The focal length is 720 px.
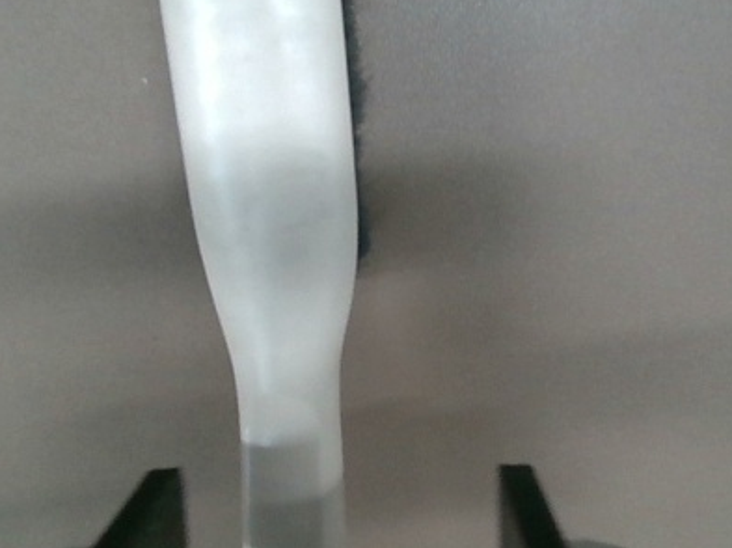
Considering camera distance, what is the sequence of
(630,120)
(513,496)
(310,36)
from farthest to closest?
(630,120), (310,36), (513,496)

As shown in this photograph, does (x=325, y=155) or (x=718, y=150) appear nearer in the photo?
(x=325, y=155)

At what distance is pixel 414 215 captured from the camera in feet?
0.67

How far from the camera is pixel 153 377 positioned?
229 millimetres

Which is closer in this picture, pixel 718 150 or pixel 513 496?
pixel 513 496

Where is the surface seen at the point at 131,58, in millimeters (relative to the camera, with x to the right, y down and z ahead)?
(-66, -60, 200)

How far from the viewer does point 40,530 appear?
9.79 inches

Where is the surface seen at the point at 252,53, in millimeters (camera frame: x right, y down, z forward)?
(-26, -50, 161)

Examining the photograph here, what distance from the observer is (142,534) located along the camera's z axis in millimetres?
133

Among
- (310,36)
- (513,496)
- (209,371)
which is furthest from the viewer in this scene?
(209,371)

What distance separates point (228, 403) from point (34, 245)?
0.08m

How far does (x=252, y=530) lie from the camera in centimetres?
18.3

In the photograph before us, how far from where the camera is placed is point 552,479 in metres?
0.23

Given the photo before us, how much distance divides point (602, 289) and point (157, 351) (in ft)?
0.44

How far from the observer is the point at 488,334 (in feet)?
0.70

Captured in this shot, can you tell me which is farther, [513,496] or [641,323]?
[641,323]

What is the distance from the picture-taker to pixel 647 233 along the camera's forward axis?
0.660 ft

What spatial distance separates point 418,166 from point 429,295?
0.04 metres

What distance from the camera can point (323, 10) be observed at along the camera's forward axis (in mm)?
164

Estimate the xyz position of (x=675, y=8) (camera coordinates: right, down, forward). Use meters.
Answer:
(0.082, -0.070, 0.183)

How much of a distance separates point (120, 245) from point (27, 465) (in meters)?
0.08

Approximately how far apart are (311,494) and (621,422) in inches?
3.89

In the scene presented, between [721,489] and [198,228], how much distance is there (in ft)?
0.58
